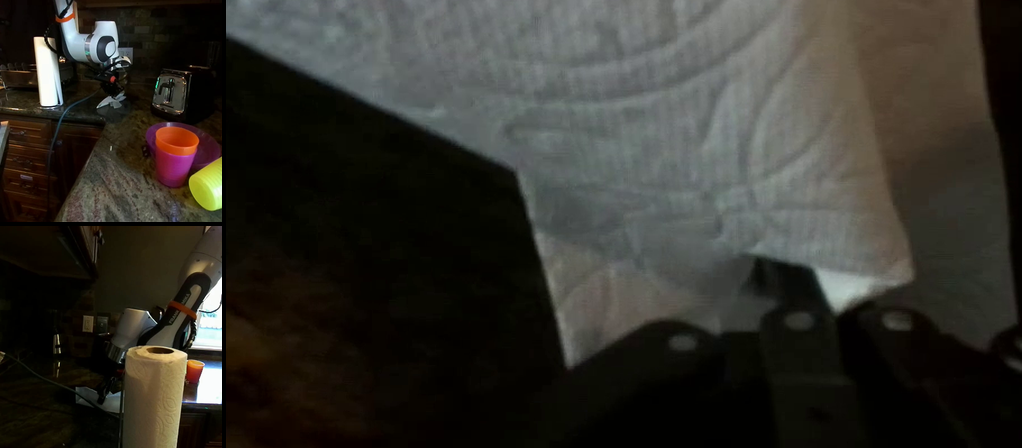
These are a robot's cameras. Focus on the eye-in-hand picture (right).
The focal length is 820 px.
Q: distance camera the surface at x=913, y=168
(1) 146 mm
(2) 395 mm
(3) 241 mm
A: 1
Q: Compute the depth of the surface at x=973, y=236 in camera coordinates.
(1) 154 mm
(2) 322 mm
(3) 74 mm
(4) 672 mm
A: 1
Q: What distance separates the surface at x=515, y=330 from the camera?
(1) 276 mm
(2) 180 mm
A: 2
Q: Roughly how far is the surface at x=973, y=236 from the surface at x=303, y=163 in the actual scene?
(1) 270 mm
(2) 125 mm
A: 2
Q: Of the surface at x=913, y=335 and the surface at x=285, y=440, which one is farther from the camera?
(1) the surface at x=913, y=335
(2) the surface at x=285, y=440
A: 2
